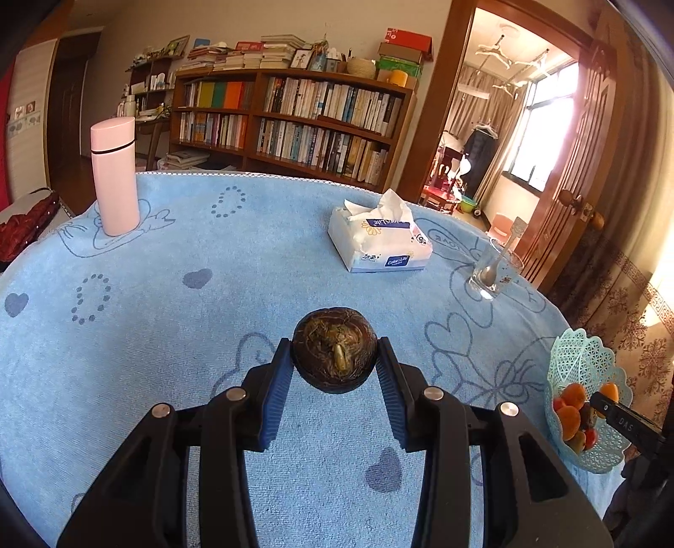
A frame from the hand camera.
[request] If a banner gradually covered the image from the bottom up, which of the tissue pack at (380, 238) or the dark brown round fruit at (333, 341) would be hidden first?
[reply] the dark brown round fruit
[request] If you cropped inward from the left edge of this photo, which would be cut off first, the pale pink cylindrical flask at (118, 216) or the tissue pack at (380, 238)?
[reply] the pale pink cylindrical flask
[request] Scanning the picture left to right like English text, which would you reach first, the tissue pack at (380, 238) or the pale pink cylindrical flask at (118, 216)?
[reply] the pale pink cylindrical flask
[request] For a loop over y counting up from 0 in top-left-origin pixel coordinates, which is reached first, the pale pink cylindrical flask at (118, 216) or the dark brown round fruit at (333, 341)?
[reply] the pale pink cylindrical flask
